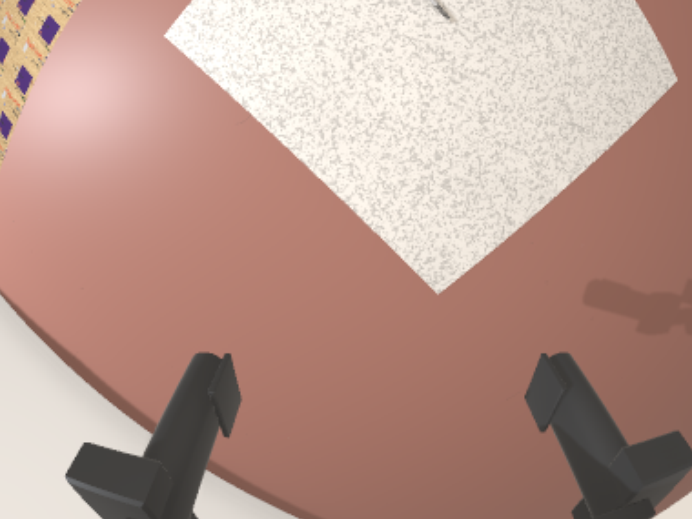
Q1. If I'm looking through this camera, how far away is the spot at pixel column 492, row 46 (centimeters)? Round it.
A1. Approximately 21 centimeters

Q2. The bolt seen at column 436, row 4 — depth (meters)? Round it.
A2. Approximately 0.20 meters

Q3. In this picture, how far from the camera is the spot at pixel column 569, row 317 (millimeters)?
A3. Approximately 303 millimeters

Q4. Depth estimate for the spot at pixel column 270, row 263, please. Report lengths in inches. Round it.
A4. Approximately 11 inches

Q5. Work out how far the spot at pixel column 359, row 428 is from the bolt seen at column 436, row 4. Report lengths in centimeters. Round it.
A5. Approximately 40 centimeters

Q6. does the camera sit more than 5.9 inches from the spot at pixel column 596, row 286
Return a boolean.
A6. True

